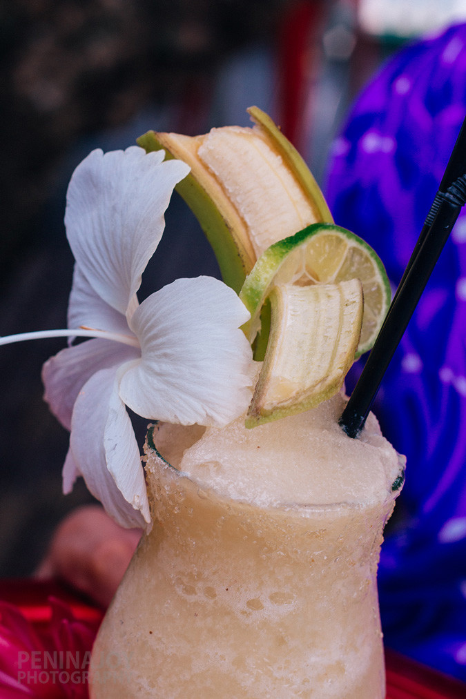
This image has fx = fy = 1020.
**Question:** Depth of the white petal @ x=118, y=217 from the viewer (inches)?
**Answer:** About 11.5 in.

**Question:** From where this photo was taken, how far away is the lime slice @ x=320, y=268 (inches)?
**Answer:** About 12.1 in.

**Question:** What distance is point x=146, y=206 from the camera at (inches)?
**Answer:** About 11.1 in.

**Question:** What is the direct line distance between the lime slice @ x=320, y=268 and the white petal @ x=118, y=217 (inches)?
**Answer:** About 2.4 in.

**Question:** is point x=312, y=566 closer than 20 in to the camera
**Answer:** Yes.

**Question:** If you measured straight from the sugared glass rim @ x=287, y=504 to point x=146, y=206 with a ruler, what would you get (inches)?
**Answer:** About 3.6 in.

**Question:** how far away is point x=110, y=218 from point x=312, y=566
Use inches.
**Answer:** About 4.6 in.

